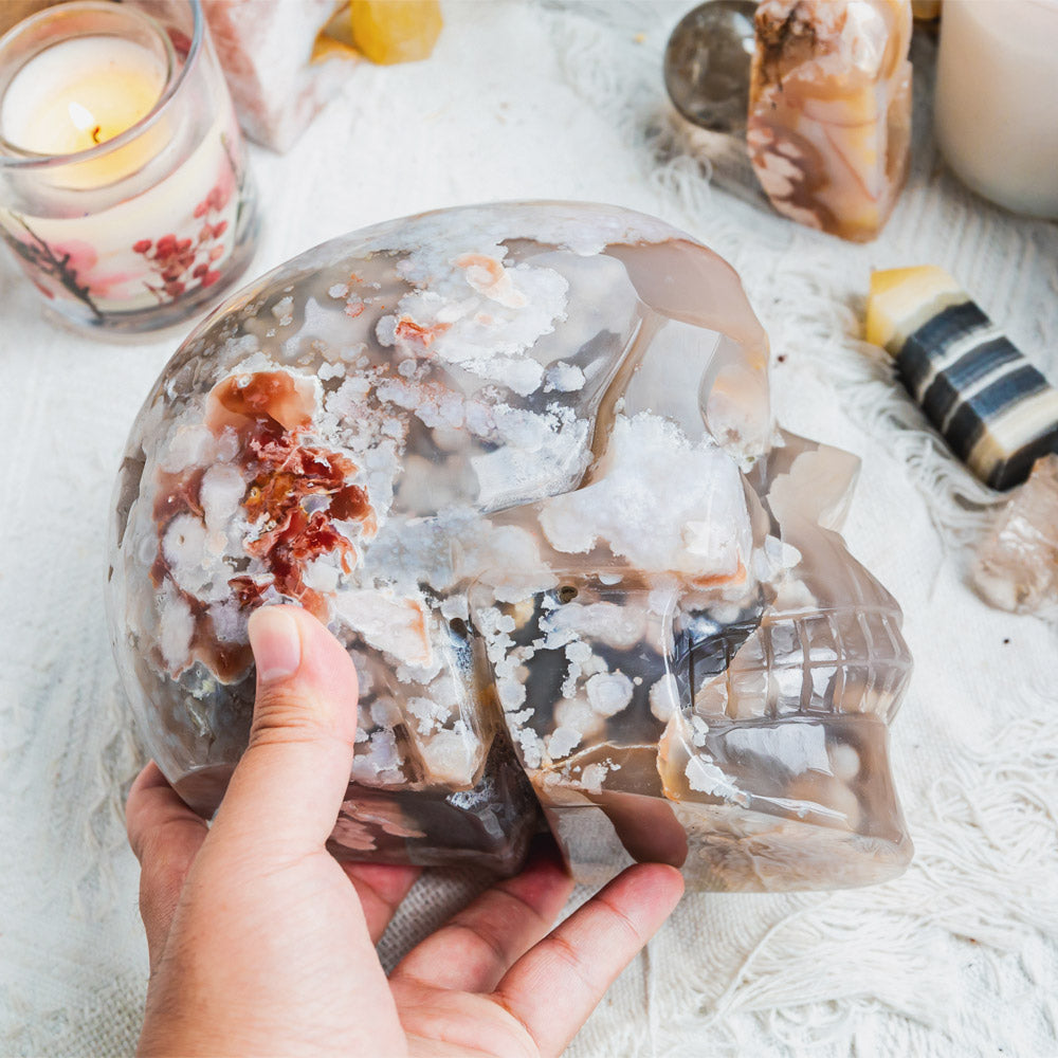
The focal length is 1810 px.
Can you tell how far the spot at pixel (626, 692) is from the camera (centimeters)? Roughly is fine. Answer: 39
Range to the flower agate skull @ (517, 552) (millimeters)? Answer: 389
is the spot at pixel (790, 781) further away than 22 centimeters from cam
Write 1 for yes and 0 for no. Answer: 1
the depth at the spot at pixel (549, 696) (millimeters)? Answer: 393
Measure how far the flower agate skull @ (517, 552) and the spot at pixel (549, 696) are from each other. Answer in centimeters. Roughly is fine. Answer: 3
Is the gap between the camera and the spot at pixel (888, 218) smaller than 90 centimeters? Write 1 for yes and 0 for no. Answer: 1
